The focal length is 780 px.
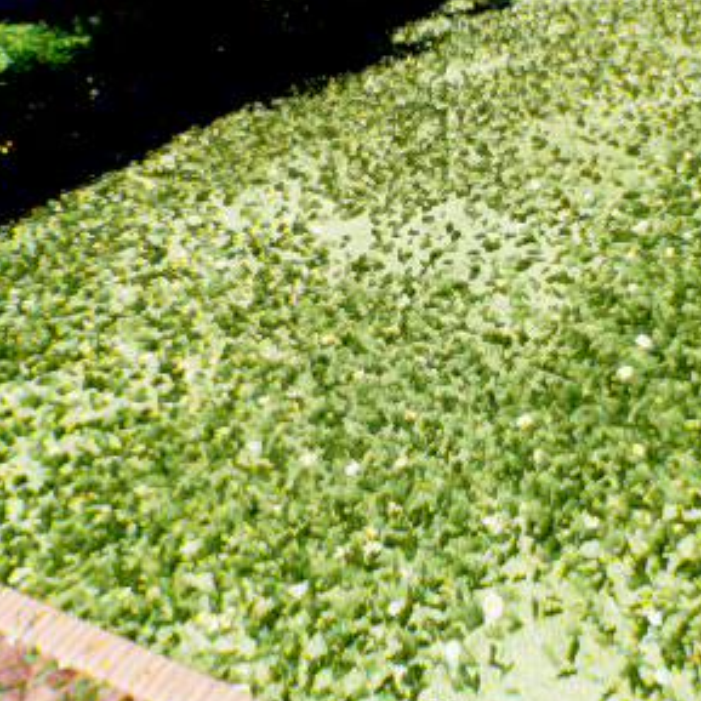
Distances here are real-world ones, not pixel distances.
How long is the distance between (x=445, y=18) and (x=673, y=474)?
12.6m

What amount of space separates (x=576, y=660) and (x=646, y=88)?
725 centimetres

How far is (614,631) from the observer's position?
3525 mm

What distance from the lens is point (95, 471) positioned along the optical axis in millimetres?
5146

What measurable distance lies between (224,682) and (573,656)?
1.52 meters

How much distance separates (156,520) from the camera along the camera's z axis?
4716mm

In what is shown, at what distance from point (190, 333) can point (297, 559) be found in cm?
248

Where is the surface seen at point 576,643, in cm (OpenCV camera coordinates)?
(97, 121, 342)

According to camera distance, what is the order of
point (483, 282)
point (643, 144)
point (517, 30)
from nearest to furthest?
point (483, 282) → point (643, 144) → point (517, 30)

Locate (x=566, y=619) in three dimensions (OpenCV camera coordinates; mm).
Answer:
(1000, 1186, 3652)

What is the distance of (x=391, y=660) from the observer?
3630mm

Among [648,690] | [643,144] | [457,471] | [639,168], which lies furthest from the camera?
[643,144]

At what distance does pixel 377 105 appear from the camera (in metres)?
9.96

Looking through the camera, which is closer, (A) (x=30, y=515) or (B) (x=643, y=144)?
(A) (x=30, y=515)

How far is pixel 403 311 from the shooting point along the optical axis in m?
5.94

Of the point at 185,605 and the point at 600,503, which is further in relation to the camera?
the point at 185,605

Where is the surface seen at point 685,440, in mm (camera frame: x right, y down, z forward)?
(1700, 436, 3851)

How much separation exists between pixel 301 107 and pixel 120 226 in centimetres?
362

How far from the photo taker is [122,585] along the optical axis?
4404mm

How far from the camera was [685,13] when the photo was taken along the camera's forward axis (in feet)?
37.3

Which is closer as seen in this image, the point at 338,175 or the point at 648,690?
the point at 648,690

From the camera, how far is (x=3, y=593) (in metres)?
4.50

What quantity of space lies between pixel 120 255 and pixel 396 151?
10.5ft
